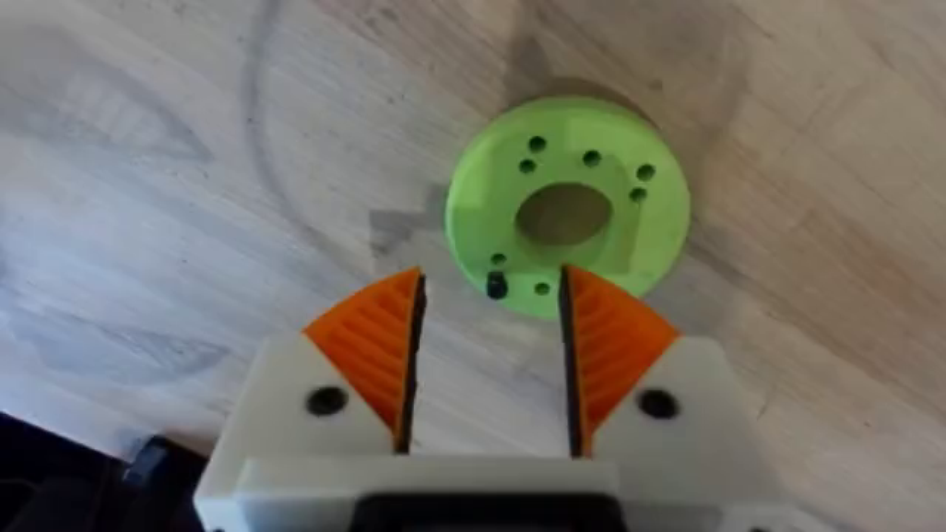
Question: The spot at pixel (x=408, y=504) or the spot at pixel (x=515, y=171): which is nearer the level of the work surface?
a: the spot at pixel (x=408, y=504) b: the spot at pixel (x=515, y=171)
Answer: b

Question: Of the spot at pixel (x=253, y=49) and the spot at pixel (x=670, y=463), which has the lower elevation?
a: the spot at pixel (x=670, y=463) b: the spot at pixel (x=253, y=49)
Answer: b

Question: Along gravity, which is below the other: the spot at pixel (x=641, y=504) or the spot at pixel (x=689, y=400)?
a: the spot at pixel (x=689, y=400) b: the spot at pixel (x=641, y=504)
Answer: a

